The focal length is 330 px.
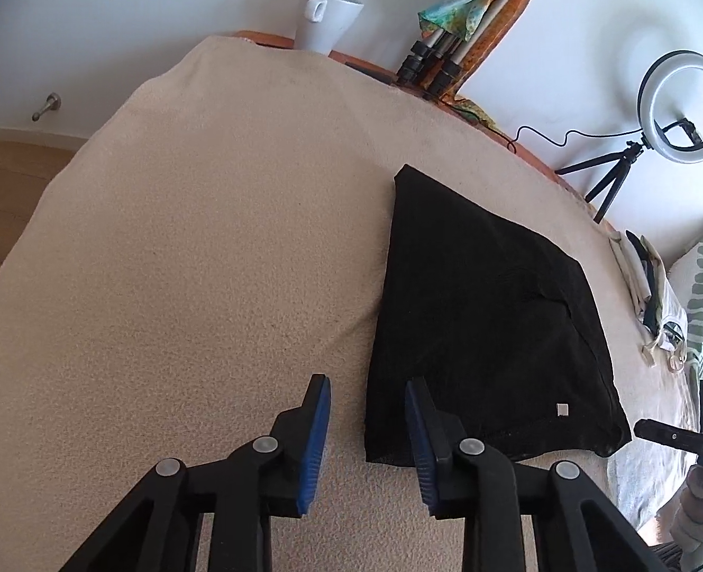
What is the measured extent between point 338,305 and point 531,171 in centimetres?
43.8

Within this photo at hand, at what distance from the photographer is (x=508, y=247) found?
0.24m

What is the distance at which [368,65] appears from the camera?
419 mm

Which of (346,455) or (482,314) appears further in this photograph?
(482,314)

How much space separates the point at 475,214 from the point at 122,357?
256 mm

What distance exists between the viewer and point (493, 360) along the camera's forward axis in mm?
181

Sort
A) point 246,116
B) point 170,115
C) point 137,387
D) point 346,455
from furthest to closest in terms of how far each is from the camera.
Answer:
point 246,116 > point 170,115 > point 346,455 > point 137,387

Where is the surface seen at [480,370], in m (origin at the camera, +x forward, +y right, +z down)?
(0.175, 0.075, 0.049)

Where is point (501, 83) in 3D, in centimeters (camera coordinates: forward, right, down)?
(42.7, 24.8, -34.5)

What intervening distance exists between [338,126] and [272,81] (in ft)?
0.31

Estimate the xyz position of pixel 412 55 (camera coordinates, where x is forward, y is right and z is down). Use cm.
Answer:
(37.5, 8.4, -33.3)

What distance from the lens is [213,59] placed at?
26.8cm

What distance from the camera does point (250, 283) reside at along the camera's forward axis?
164 millimetres

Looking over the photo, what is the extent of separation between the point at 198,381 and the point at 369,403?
0.267 ft

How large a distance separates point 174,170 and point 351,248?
12.9cm

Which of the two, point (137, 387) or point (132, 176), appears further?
point (132, 176)

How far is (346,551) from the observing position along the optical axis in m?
0.11

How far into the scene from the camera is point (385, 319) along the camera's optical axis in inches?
6.89

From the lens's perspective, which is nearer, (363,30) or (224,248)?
(224,248)

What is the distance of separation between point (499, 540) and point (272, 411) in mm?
114

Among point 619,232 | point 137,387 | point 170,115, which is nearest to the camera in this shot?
point 137,387

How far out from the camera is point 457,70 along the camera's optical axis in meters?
0.37

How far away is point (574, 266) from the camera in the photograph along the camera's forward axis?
0.916ft
